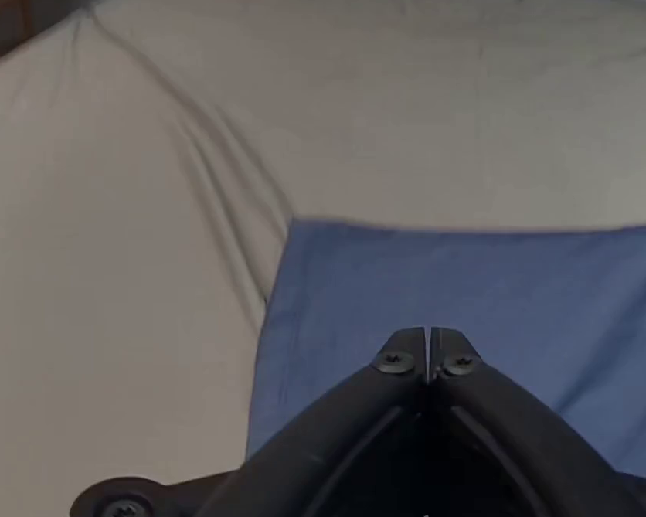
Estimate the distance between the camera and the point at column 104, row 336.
28.9 centimetres.
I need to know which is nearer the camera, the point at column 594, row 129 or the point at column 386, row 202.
The point at column 386, row 202.
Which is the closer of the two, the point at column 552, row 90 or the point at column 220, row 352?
The point at column 220, row 352.
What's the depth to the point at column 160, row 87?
55.9 centimetres.
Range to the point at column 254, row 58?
61.7 centimetres.
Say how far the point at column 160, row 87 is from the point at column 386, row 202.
38.7 centimetres.
